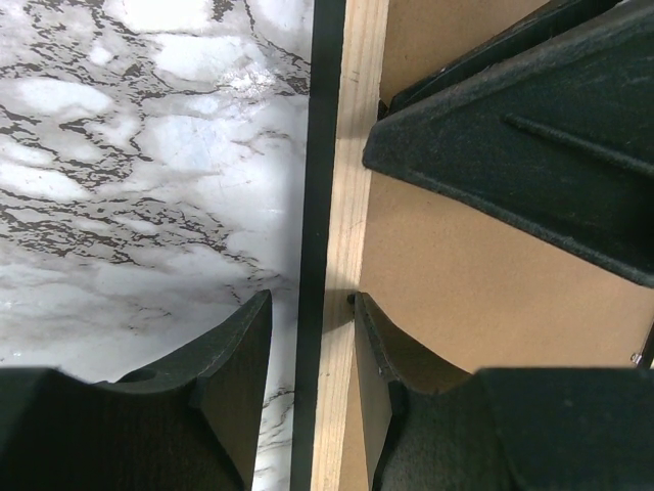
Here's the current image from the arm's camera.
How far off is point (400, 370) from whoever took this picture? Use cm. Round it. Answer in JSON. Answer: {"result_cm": 8}
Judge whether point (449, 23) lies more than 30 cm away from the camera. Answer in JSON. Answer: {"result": false}
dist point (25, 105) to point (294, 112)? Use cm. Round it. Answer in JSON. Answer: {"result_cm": 8}
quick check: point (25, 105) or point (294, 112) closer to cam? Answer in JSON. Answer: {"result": "point (25, 105)"}
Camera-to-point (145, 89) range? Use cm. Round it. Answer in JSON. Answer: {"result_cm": 11}
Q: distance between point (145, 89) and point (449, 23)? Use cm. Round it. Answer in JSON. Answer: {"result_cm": 11}
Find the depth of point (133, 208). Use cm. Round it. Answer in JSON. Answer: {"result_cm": 12}
